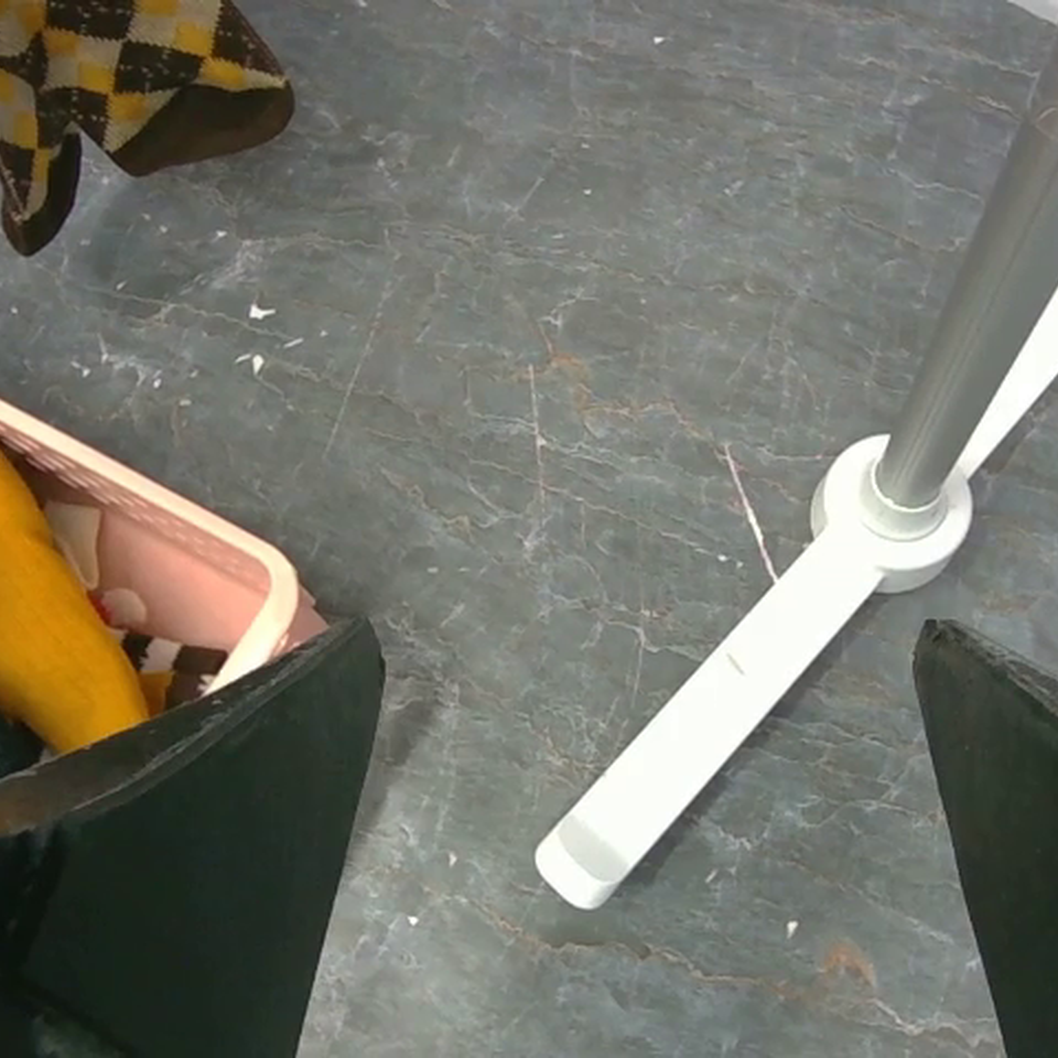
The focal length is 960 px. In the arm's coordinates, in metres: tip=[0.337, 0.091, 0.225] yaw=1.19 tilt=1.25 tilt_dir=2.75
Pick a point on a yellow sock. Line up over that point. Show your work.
Yellow sock: at (9, 605)
Going straight down, the gripper lands at: (634, 776)
Offset right in the image ≈ -0.209 m
Offset up in the image ≈ 0.051 m
Image right, in the arm's axes = (cos(yaw), sin(yaw)) = (cos(1.19), sin(1.19)) = (0.372, 0.928)
Image up, in the arm's axes = (-sin(yaw), cos(yaw)) = (-0.928, 0.372)
Move = offset right · image right + offset up · image up = -0.209 · (0.372, 0.928) + 0.051 · (-0.928, 0.372) = (-0.125, -0.175) m
Goal = tip + move = (0.337, 0.091) + (-0.125, -0.175) = (0.212, -0.084) m
Distance to move = √((-0.125)² + (-0.175)²) = 0.215 m
Lined up before the move (within 0.02 m)? 0.215 ≥ 0.02, so no
